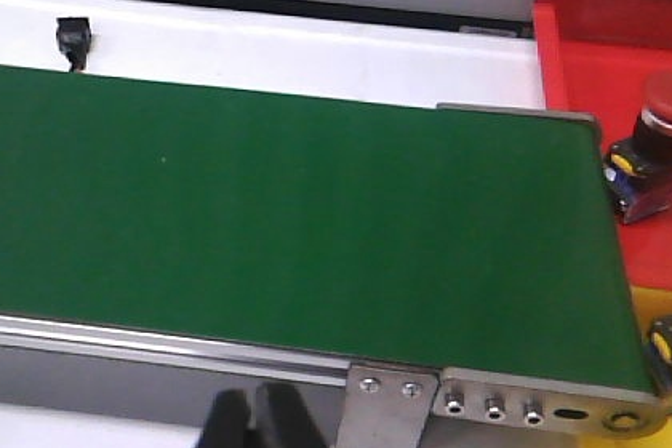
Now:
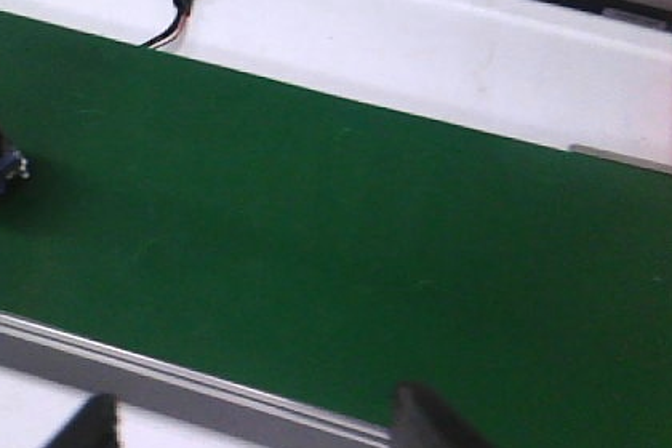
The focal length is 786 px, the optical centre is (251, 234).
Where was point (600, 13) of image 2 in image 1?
[458, 31]
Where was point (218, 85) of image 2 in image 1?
[106, 90]
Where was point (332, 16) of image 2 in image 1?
[217, 55]
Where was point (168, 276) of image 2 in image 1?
[68, 248]
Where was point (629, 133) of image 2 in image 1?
hidden
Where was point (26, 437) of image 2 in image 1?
out of view
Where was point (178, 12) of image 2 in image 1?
[72, 65]
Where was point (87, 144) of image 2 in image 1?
out of view
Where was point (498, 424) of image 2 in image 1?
[402, 333]
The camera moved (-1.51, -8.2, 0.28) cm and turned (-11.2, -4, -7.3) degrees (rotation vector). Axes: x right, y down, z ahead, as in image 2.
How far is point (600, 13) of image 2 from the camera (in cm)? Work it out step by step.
Match in image 1: (458, 31)
Lens distortion: small
Corrected for the turn = (458, 31) rotated by (11.2, 4, 7.3) degrees = (572, -115)
Shift in y = -115 - 13 = -128 px
Pixels from centre = -115 - 234 = -349 px
Depth = (focal length · move down - pixels from centre · move ahead) / shift = (786 · (-8.2) - (-349) · 0.28) / (-128) = (-6445.2 - (-97.72)) / (-128) = -6347.48 / (-128) = 49.6 cm
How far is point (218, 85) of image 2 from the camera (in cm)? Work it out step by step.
Match in image 1: (106, 90)
Lens distortion: small
Corrected for the turn = (106, 90) rotated by (11.2, 4, 7.3) degrees = (186, -89)
Shift in y = -89 - 85 = -174 px
Pixels from centre = -89 - 234 = -323 px
Depth = (focal length · move down - pixels from centre · move ahead) / shift = (786 · (-8.2) - (-323) · 0.28) / (-174) = (-6445.2 - (-90.44)) / (-174) = -6354.76 / (-174) = 36.5 cm
